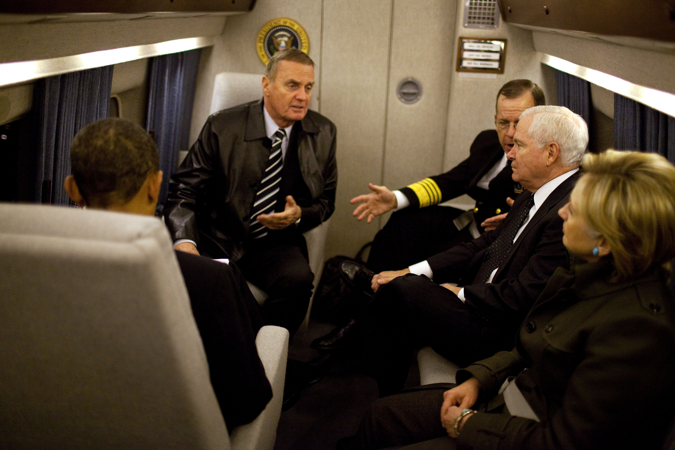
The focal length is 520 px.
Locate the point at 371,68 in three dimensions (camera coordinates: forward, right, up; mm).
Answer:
(4016, 262, 1199)

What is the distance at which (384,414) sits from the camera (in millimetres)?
1760

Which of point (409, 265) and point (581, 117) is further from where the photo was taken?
point (409, 265)

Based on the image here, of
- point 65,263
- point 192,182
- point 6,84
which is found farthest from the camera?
point 192,182

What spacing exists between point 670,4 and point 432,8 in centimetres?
276

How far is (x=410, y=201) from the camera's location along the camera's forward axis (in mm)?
3348

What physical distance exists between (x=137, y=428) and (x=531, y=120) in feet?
6.08

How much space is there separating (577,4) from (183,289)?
1.95 meters

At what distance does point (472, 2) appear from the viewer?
3.75 m

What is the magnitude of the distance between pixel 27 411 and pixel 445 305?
1459 millimetres

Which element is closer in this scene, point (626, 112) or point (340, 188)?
point (626, 112)

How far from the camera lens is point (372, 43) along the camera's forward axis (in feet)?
13.0

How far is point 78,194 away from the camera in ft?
4.23

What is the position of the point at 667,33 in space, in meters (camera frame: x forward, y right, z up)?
(1.46, 0.92, 0.53)

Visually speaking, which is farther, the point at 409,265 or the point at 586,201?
the point at 409,265

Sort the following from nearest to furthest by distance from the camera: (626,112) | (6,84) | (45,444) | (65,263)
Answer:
(65,263)
(45,444)
(6,84)
(626,112)

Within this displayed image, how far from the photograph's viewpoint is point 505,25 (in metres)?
3.76

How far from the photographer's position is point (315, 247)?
3.16 m

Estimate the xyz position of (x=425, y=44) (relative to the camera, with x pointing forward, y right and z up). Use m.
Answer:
(3.96, 0.66, 1.37)

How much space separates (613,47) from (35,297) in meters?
2.29

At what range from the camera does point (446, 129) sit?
159 inches

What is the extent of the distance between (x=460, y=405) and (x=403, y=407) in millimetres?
192

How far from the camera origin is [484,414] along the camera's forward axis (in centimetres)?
150
